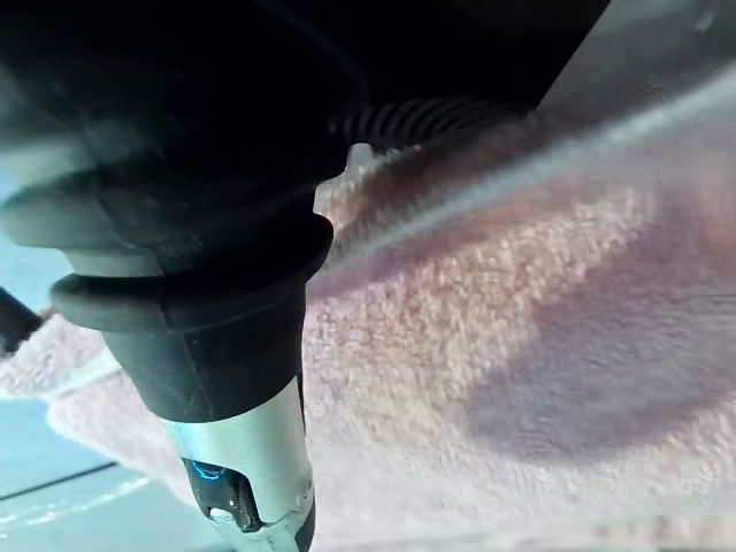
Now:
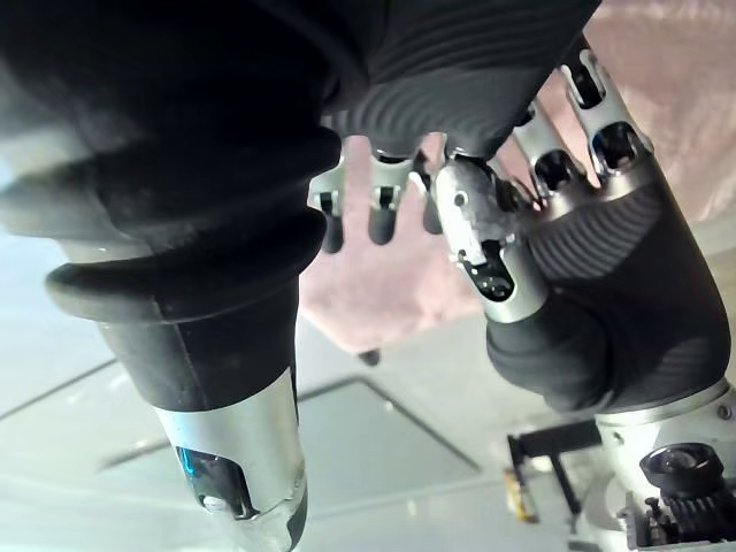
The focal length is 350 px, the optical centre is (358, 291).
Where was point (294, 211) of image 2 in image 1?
on the gripper
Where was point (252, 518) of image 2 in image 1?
on the gripper
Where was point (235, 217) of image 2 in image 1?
on the gripper
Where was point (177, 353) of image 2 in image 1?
on the gripper
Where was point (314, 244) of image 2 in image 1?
on the gripper
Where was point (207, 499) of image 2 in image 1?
on the gripper
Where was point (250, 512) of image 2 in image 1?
on the gripper
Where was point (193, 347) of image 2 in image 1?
on the gripper
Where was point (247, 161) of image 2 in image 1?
on the gripper
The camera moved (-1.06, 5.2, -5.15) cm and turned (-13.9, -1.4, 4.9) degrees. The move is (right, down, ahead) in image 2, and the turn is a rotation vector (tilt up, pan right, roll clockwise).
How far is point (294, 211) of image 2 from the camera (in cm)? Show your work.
Same point in image 1: it moves with the camera, so can't triangulate
Depth ≈ 6.4 cm
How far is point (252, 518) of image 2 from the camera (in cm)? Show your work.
Same point in image 1: it moves with the camera, so can't triangulate
Depth ≈ 9.3 cm
